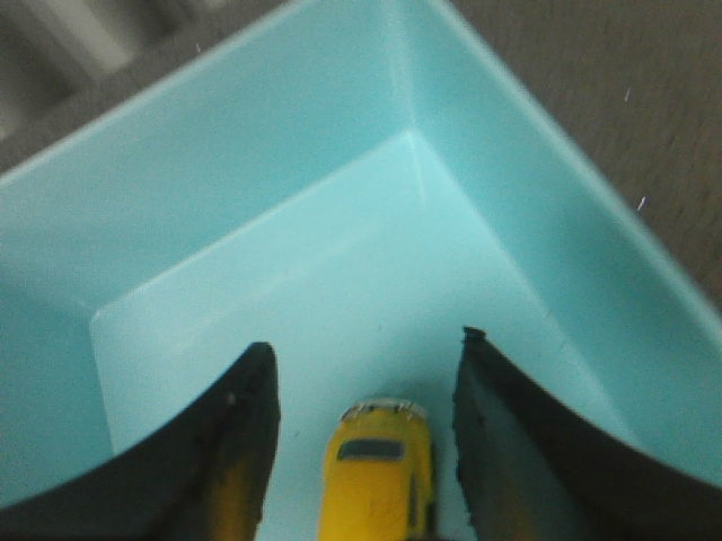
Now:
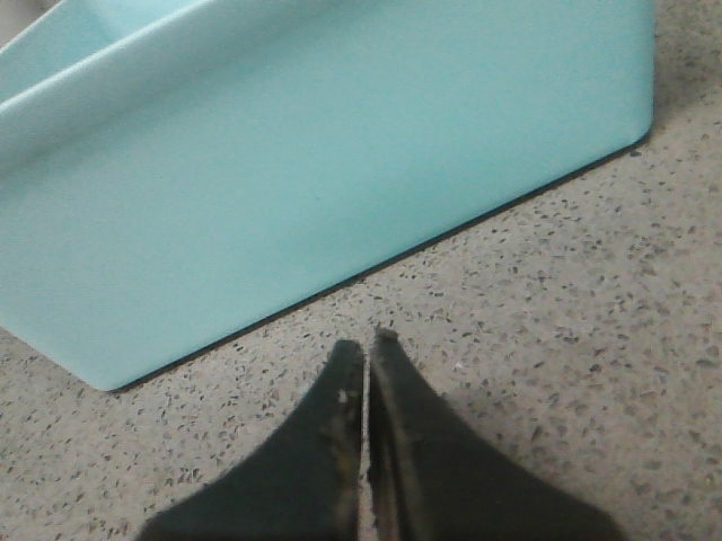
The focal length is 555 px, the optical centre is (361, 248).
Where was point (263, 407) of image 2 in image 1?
out of view
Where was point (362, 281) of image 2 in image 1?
out of view
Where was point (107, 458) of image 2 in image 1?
out of view
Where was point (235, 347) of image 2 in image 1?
out of view
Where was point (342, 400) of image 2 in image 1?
on the gripper
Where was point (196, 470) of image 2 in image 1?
out of view
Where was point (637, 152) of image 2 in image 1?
out of view
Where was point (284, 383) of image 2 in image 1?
out of view
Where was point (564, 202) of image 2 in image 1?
out of view
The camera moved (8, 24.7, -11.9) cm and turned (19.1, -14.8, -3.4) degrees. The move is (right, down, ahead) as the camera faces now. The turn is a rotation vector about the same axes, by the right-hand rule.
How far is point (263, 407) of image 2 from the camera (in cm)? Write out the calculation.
Match in image 1: out of view, so can't triangulate
Depth by eye ≈ 17.1 cm
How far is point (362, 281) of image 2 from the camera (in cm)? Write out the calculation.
Match in image 1: out of view, so can't triangulate
Depth by eye ≈ 19.5 cm
